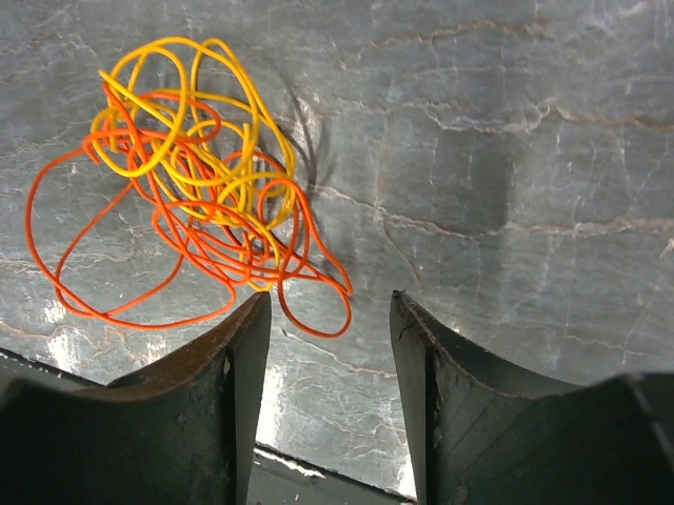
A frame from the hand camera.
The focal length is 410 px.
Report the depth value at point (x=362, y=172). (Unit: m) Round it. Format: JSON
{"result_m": 0.16}
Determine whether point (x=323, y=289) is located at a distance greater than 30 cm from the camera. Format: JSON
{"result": false}
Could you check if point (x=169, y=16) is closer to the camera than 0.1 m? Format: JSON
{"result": false}
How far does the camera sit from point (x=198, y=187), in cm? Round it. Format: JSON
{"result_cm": 17}
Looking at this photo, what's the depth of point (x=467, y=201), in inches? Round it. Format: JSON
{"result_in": 6}
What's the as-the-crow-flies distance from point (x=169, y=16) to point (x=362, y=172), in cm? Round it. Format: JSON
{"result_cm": 10}
